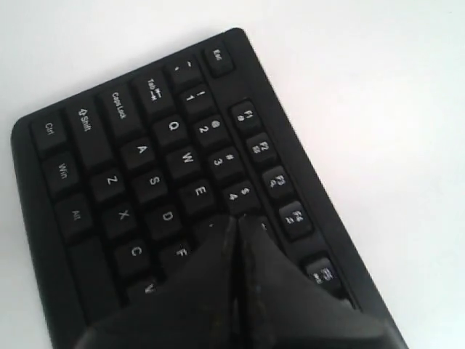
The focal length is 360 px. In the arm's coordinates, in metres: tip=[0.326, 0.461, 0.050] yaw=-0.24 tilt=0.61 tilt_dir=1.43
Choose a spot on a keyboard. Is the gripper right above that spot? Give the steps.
Keyboard: at (129, 166)
Where the gripper would land: (240, 258)
Offset right in the picture ~ -0.055 m
Offset up in the picture ~ 0.043 m
Picture right, in the arm's axes = (cos(yaw), sin(yaw)) = (cos(-0.24), sin(-0.24)) = (0.971, -0.238)
Picture up, in the arm's axes = (-sin(yaw), cos(yaw)) = (0.238, 0.971)
Move = offset right * picture right + offset up * picture up = -0.055 * (0.971, -0.238) + 0.043 * (0.238, 0.971) = (-0.043, 0.055) m
New position = tip + move = (0.326, 0.461) + (-0.043, 0.055) = (0.283, 0.516) m
Distance to move = sqrt((-0.043)**2 + 0.055**2) = 0.070 m
Lined up (within 0.02 m)? 0.070 >= 0.02, so no
